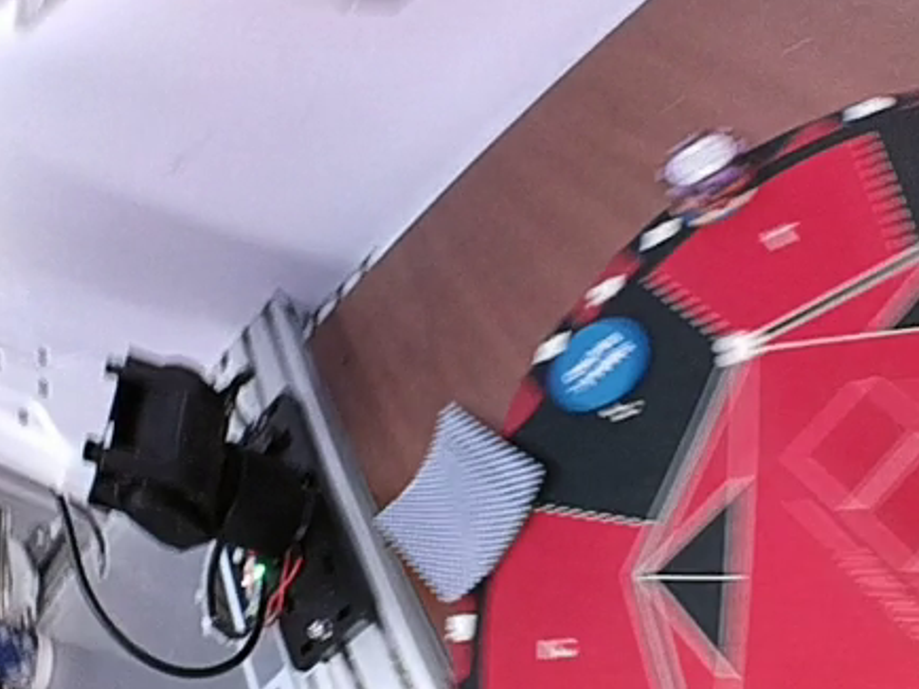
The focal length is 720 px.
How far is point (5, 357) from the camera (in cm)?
28.4
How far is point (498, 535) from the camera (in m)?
0.34
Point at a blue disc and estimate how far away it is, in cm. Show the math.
Pixel: (606, 359)
Edge pixels: (550, 389), (648, 340)
Span in pixels = √((648 - 550)² + (389 - 340)²) = 110 px
Physical span ≈ 5.6 cm
Distance from the camera = focal length × physical span / span in pixels = 720 × 5.6 / 110 = 36.7 cm
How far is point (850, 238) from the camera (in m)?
0.31
